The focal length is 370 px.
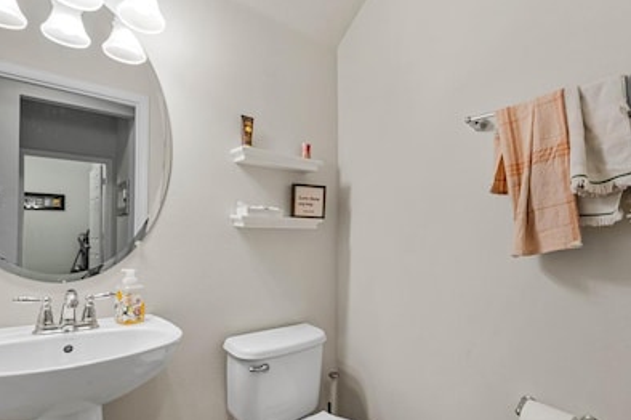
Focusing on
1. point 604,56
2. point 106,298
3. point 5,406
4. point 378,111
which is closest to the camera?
point 5,406

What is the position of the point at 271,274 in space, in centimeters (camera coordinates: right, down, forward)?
(-19, 29, 157)

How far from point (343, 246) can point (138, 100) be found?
41.2 inches

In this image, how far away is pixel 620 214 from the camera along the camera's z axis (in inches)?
36.0

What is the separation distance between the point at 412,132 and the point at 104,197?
3.77 ft

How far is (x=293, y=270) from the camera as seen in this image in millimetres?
1644

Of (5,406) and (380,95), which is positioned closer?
(5,406)

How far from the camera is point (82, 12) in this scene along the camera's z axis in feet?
4.03

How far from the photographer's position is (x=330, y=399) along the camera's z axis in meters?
1.68

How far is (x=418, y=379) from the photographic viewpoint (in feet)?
4.60

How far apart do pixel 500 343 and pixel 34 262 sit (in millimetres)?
1481

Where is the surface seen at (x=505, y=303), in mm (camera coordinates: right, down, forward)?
(626, 312, 1162)

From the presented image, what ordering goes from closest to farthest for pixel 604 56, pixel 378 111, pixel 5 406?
pixel 5 406 < pixel 604 56 < pixel 378 111

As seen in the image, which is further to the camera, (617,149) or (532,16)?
(532,16)

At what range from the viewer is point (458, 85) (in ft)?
4.40

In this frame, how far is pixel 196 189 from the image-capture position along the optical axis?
1.39 meters

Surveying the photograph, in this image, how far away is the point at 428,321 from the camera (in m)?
1.38

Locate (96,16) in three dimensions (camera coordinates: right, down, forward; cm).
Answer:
(-71, -62, 126)

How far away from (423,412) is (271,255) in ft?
2.89

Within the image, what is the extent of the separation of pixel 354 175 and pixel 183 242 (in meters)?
0.82

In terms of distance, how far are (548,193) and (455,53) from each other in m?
0.65

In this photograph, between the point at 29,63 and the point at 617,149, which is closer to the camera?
the point at 617,149

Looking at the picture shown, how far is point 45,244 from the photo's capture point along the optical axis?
3.73 ft
